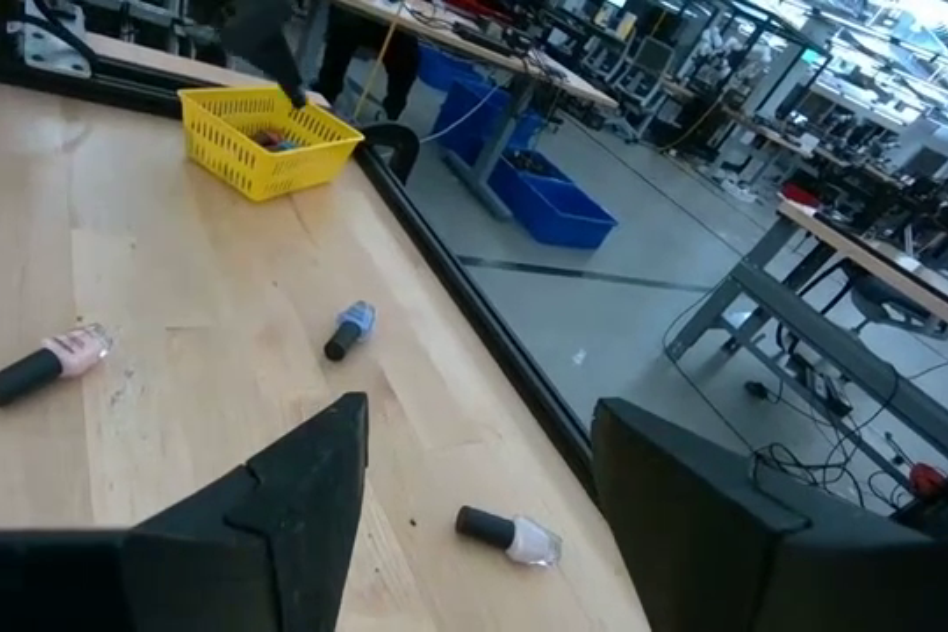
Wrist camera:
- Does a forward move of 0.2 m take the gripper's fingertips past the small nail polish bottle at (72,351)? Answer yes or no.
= Yes.
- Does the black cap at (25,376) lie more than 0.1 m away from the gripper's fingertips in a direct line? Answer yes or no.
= Yes.
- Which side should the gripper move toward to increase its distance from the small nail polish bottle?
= right
